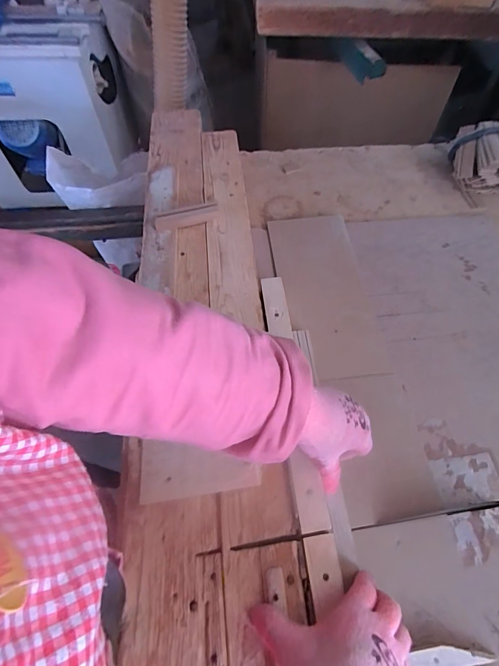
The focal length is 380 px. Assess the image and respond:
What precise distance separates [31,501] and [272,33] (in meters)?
1.533

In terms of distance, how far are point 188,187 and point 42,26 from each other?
1.024 meters

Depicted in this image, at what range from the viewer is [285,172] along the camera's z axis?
76.6 centimetres

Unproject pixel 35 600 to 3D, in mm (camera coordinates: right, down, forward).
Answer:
(-91, 116, 177)

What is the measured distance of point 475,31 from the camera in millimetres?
1199

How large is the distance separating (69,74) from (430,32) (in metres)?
1.216

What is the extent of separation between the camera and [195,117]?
83.5cm

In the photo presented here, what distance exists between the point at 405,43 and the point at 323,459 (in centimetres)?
158.5

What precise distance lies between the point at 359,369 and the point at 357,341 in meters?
0.047

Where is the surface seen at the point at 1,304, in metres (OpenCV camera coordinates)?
(-0.121, -0.014, 0.201)

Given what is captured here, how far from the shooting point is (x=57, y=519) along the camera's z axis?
21.6cm

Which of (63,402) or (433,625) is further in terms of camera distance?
(433,625)

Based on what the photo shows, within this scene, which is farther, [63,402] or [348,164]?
[348,164]

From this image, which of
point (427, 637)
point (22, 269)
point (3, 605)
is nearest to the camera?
point (3, 605)

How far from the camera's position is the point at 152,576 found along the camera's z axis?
0.384 meters

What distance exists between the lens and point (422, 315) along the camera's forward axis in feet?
1.850

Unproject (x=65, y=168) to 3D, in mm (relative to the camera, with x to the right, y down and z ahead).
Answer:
(-435, -396, 946)

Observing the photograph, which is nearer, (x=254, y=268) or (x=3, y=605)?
(x=3, y=605)

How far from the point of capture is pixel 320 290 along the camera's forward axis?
580 millimetres

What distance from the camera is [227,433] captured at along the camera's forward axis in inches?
12.31

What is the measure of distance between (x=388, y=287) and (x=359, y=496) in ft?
1.068

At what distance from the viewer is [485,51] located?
4.252ft

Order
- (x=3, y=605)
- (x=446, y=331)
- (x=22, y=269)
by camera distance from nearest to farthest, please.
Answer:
1. (x=3, y=605)
2. (x=22, y=269)
3. (x=446, y=331)
